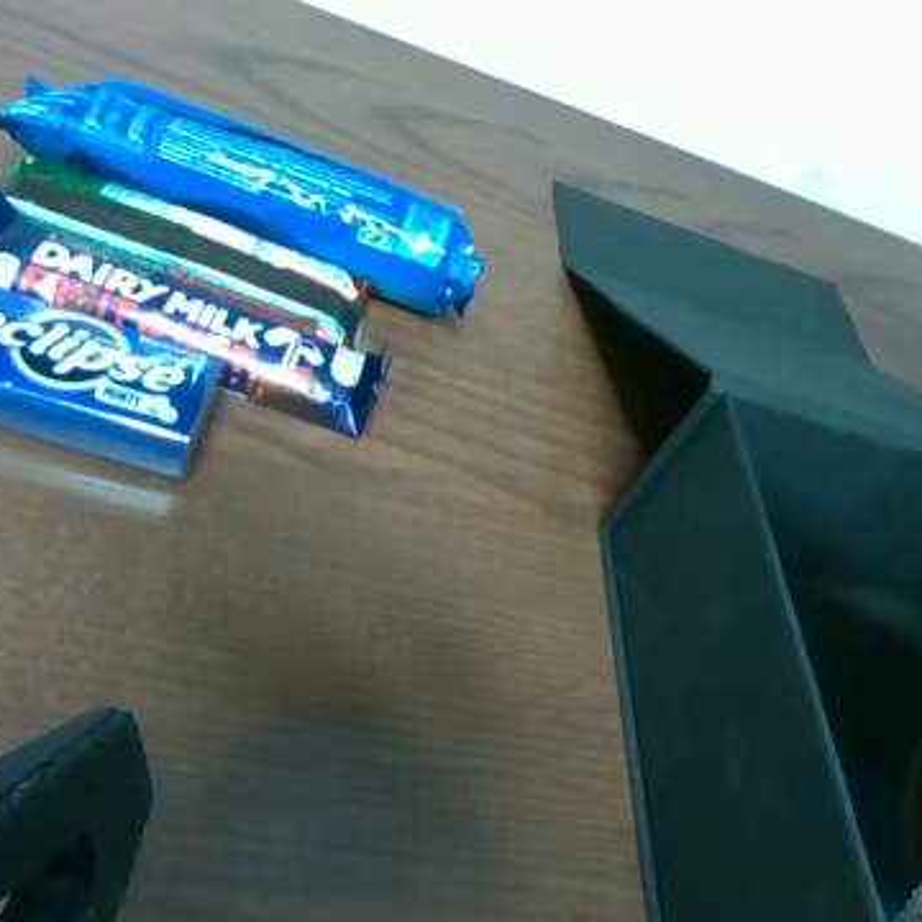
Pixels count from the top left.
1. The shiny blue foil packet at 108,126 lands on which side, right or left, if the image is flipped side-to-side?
Right.
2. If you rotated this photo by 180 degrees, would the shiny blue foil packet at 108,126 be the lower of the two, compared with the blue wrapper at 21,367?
Yes.
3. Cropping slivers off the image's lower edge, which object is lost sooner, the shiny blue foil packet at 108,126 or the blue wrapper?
The blue wrapper.
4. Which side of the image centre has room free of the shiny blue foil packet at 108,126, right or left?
Right.
